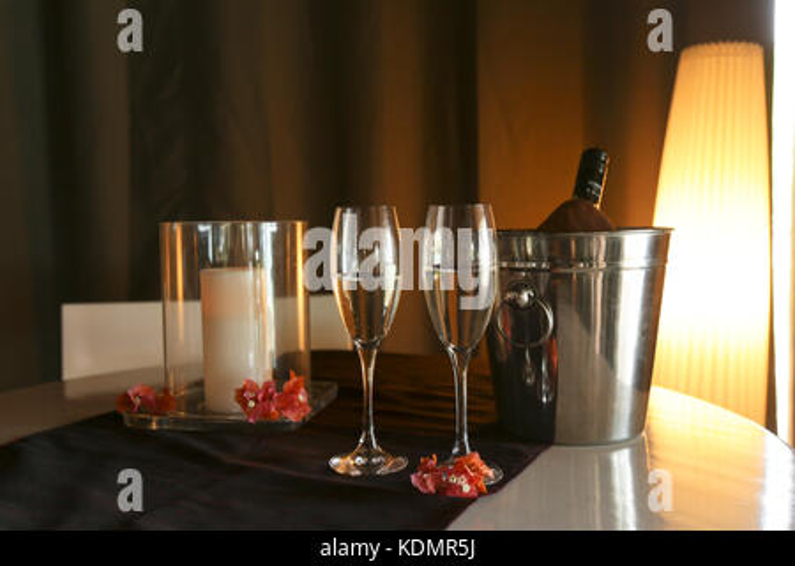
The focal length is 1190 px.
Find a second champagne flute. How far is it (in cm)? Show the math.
Position in the image: (461, 292)
Edges: (458, 207), (486, 483)
Apparent size = √((486 − 458)² + (483 − 207)²) = 277 px
Physical size ≈ 22.4 cm
Distance from the camera = focal length × physical size / apparent size = 1190 × 22.4 / 277 = 96.2 cm
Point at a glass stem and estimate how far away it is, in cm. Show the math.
Position in the image: (460, 400)
Edges: (460, 351), (461, 455)
Apparent size = √((461 − 460)² + (455 − 351)²) = 104 px
Physical size ≈ 8.6 cm
Distance from the camera = focal length × physical size / apparent size = 1190 × 8.6 / 104 = 98.4 cm
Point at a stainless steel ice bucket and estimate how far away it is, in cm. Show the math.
Position in the image: (576, 333)
Edges: (557, 443), (594, 232)
Apparent size = √((594 − 557)² + (443 − 232)²) = 214 px
Physical size ≈ 19.2 cm
Distance from the camera = focal length × physical size / apparent size = 1190 × 19.2 / 214 = 106.8 cm
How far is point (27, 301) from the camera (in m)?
1.982
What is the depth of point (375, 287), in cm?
97.9
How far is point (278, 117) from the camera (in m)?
2.050
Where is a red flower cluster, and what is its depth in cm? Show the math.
Position in the image: (453, 476)
Edges: (412, 478), (493, 474)
Apparent size = √((493 − 412)² + (478 − 474)²) = 81 px
Physical size ≈ 6.4 cm
Distance from the camera = focal length × physical size / apparent size = 1190 × 6.4 / 81 = 94.0 cm
